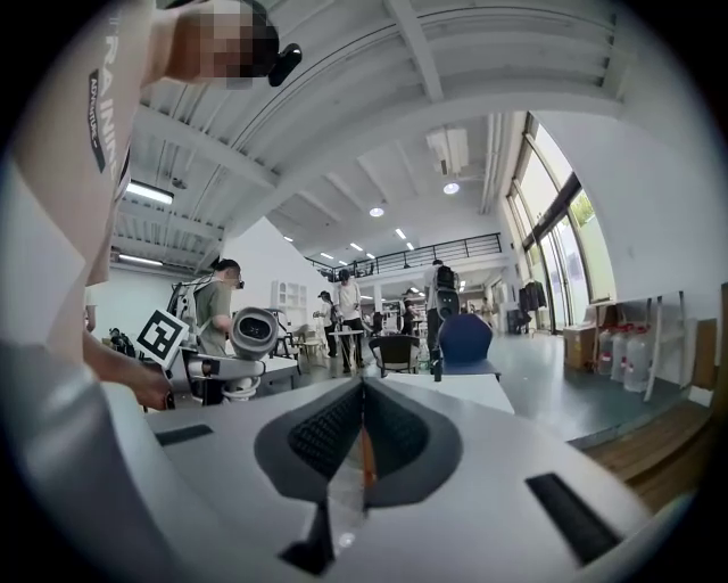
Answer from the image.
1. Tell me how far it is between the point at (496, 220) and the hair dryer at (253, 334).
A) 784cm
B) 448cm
A
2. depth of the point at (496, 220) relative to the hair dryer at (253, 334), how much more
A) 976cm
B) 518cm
B
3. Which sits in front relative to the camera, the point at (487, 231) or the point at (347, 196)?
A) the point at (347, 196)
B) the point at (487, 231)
B
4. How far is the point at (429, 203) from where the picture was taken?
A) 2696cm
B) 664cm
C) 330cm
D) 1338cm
B
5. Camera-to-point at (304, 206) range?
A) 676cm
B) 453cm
A
